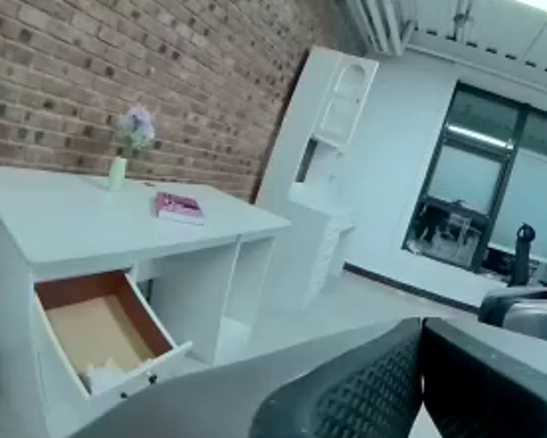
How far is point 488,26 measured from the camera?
214.8cm

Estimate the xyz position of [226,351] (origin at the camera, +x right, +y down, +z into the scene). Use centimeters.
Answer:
(-29.5, 74.0, 178.8)

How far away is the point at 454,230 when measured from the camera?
318.5 centimetres

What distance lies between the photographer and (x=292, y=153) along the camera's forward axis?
2.38 metres

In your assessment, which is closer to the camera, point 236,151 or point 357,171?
point 236,151

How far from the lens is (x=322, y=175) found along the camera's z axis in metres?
3.00

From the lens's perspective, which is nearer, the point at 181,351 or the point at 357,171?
the point at 181,351

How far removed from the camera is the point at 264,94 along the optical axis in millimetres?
2190

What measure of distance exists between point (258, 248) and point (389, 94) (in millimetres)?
2545

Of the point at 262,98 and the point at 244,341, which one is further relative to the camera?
the point at 262,98

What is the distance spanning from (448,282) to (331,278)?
1.38 metres

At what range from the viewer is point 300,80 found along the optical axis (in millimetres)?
2331

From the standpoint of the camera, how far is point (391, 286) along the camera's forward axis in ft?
11.08

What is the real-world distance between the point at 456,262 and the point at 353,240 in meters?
1.32

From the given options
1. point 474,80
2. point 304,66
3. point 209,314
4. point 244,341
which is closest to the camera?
point 209,314

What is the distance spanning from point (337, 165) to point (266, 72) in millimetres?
1477

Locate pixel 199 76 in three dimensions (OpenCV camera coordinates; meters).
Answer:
(-0.448, -0.748, 1.648)

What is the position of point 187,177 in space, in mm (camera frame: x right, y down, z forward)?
(-517, -236, 1918)

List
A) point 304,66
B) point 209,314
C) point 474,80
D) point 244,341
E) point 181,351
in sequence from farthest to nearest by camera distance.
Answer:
point 474,80 → point 304,66 → point 244,341 → point 209,314 → point 181,351

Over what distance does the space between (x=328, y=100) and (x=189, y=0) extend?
4.099ft

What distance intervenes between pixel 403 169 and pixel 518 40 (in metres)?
2.02

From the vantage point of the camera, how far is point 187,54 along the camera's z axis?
1.51 m

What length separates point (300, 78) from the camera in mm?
2347
